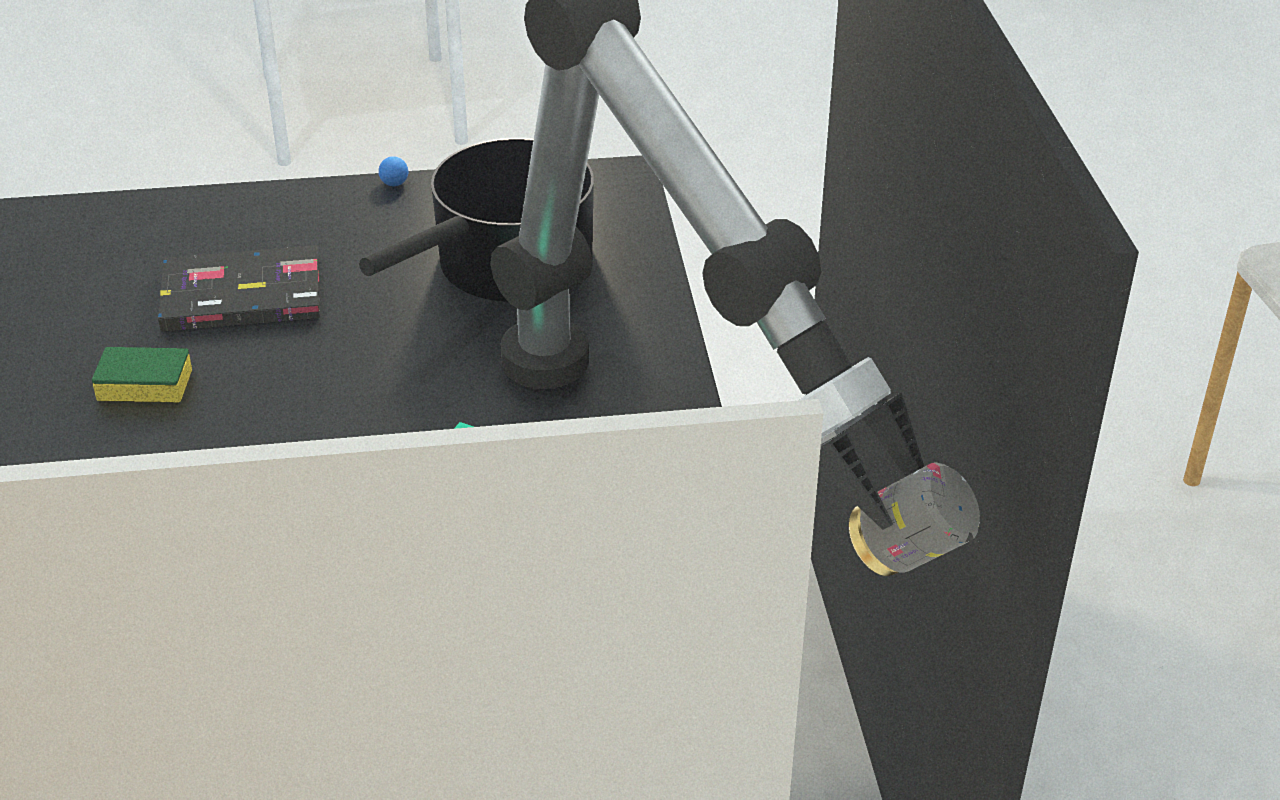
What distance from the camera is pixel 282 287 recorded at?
7.166 feet

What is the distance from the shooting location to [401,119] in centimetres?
393.7

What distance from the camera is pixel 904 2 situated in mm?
2044

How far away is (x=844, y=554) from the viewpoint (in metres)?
2.609

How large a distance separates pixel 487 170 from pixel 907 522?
865 millimetres

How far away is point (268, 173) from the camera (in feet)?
12.343

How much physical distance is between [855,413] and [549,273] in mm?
447

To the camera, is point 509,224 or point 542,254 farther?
point 509,224

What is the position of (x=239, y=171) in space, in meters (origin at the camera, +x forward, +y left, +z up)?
(3.768, 0.845, 0.482)

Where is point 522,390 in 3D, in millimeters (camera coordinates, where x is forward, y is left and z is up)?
(2060, 136, 11)

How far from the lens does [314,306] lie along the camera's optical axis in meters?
2.156

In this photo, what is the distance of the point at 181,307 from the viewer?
2.151 m

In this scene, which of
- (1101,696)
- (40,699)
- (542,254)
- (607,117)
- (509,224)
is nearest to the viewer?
(40,699)

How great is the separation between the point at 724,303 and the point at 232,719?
0.610 metres

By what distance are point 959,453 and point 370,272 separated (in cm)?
68.9

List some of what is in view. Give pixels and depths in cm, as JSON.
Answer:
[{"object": "sponge", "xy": [142, 374], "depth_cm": 203.0}]

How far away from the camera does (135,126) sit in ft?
12.829

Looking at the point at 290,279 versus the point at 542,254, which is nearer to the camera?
the point at 542,254
